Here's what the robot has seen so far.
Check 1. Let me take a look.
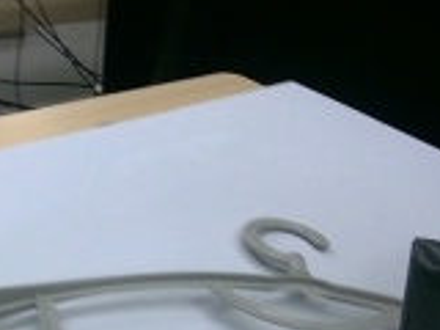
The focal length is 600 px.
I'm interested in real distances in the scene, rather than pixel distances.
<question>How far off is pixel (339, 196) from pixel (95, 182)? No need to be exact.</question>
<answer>Around 8 inches</answer>
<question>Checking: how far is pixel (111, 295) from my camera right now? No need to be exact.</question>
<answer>Around 14 inches</answer>
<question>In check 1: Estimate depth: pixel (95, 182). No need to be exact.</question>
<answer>Around 19 inches</answer>
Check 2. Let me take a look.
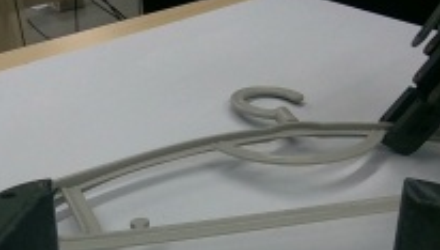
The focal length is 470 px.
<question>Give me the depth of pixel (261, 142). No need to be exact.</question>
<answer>Around 13 inches</answer>
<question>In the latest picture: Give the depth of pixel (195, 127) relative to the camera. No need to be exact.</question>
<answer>Around 14 inches</answer>
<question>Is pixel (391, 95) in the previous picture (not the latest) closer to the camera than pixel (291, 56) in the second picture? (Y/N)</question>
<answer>N</answer>
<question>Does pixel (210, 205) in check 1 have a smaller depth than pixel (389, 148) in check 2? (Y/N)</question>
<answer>N</answer>
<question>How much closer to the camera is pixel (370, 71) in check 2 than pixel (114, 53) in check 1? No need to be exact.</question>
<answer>45 inches</answer>
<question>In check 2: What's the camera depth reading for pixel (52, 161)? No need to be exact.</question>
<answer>Around 13 inches</answer>
